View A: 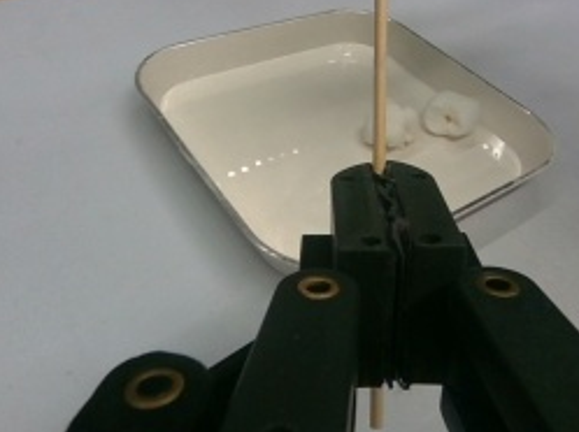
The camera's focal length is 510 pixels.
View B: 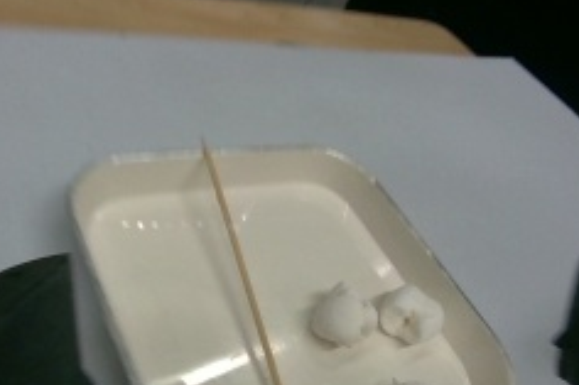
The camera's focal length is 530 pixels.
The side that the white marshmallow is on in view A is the right.
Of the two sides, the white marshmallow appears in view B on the right.
